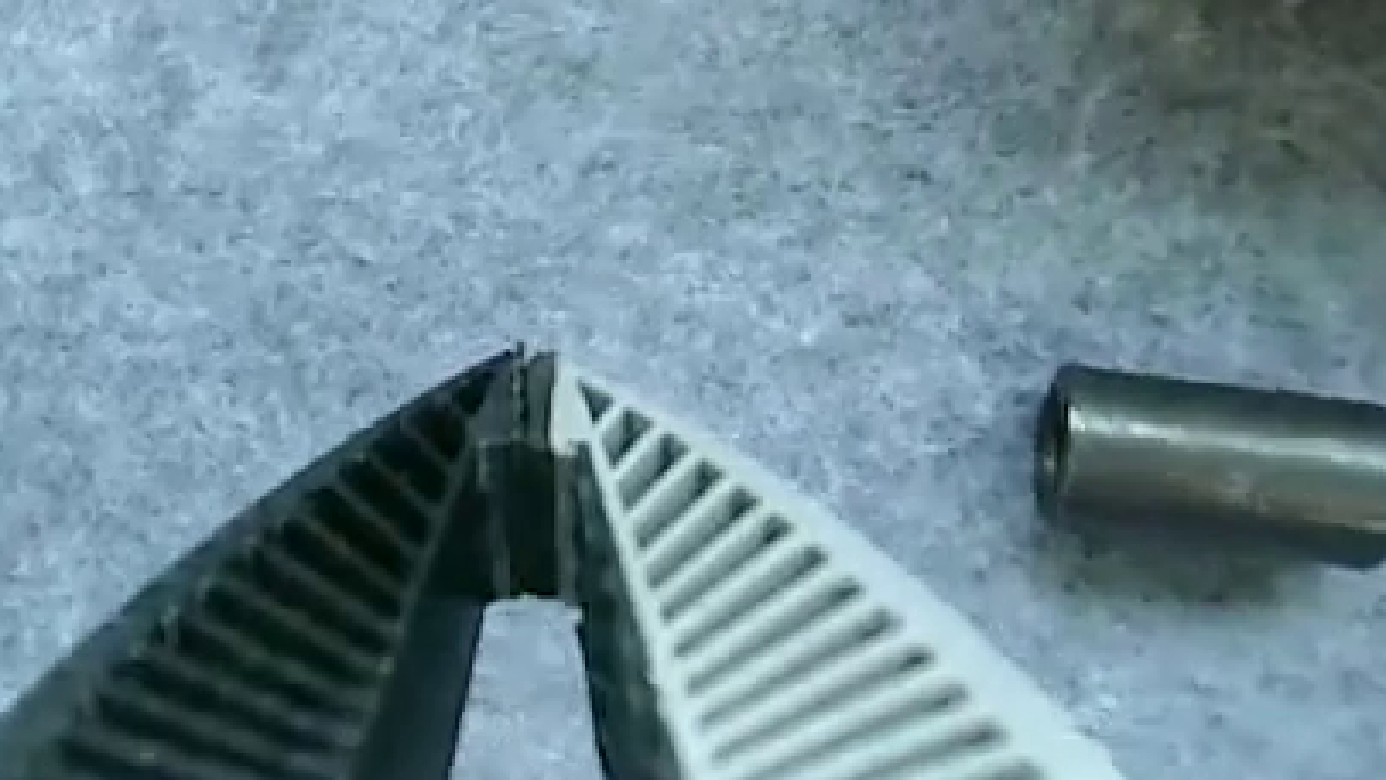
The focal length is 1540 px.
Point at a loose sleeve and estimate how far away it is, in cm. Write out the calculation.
Position in the image: (1223, 463)
Edge pixels: (1211, 541), (1236, 386)
Size in pixels = √((1236 - 1211)² + (541 - 386)²) = 157 px
True size ≈ 1.6 cm
Depth = focal length × true size / size in pixels = 1540 × 1.6 / 157 = 15.7 cm
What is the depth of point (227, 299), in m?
0.180
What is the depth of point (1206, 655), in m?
0.166
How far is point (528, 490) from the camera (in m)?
0.120
